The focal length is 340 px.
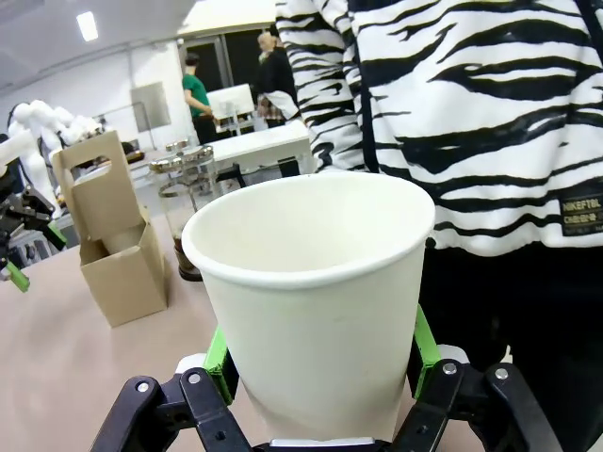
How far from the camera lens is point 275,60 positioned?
2623 millimetres

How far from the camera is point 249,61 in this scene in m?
6.105

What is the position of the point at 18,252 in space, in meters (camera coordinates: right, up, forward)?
(-1.705, -0.109, 1.543)

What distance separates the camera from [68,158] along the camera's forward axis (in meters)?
0.357

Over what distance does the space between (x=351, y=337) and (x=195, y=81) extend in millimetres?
4298

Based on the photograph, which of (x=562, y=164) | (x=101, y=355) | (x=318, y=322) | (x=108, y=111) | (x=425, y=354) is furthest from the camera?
(x=108, y=111)

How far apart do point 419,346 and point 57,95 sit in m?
6.679

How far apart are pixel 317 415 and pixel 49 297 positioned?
583 mm

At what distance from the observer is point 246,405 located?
248 millimetres

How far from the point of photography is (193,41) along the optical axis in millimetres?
5477

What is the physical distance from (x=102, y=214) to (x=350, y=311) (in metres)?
0.431

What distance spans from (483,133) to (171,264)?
1.529 ft

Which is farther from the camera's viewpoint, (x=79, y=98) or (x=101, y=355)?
(x=79, y=98)

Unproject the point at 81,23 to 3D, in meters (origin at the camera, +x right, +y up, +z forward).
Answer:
(-2.629, 2.523, 2.883)

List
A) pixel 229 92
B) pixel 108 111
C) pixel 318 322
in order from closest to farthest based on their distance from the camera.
pixel 318 322
pixel 229 92
pixel 108 111

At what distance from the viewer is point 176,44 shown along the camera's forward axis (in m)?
5.399

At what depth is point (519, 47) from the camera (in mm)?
172

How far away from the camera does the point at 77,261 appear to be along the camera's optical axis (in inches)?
23.74

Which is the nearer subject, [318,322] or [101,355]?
[318,322]

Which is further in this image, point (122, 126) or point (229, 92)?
point (122, 126)

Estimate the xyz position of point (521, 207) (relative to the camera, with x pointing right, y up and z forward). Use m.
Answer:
(0.165, 0.020, 0.220)

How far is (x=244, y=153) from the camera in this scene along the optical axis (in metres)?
1.448

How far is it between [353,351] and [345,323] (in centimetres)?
1.4
